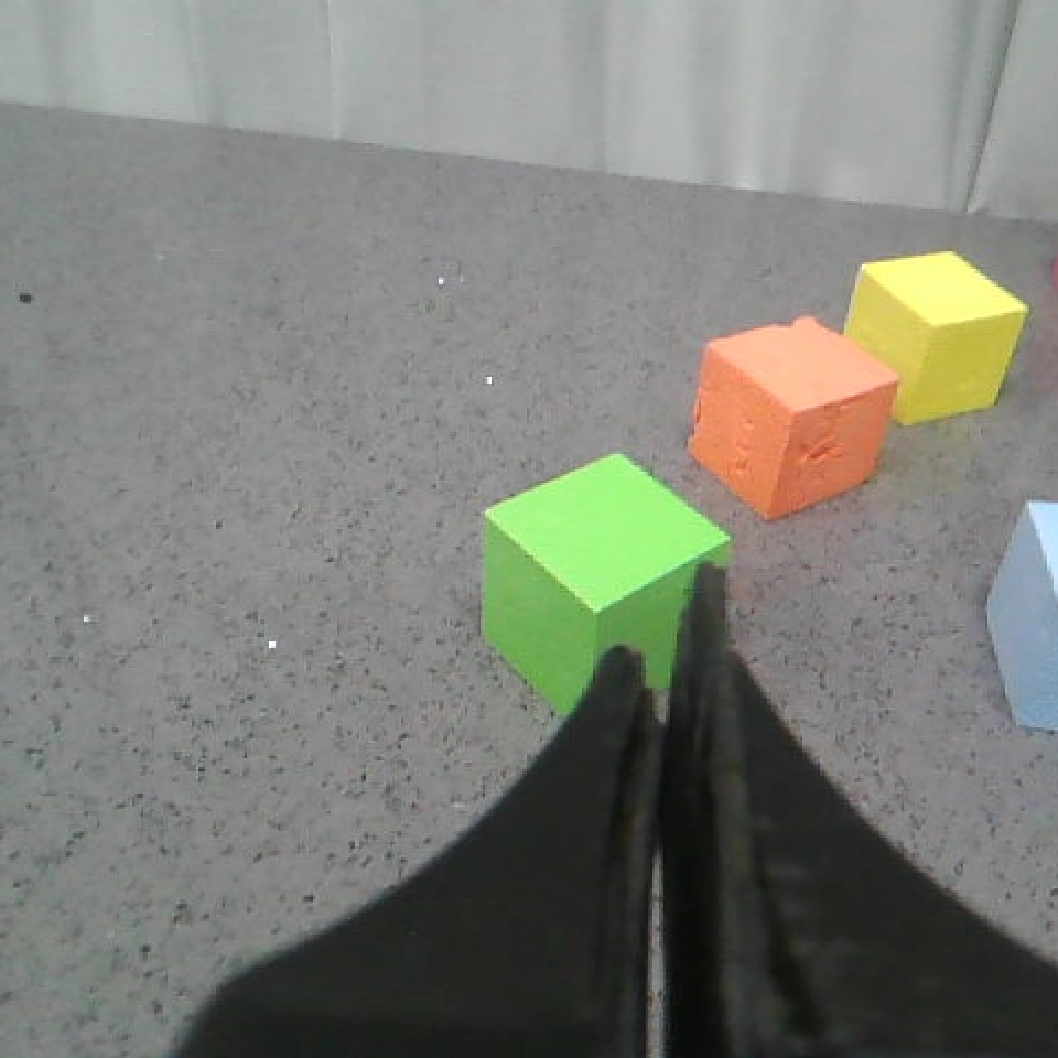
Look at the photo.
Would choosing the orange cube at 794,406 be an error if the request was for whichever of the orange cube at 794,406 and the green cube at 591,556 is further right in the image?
no
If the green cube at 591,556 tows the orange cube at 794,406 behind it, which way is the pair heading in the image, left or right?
left
